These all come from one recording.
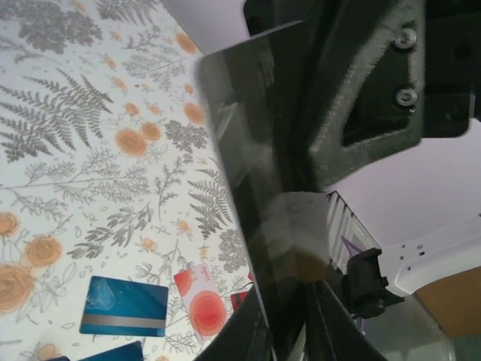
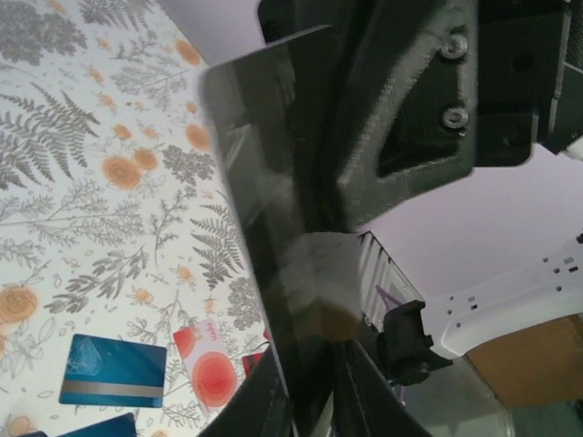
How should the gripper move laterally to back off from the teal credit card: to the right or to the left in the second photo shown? Right.
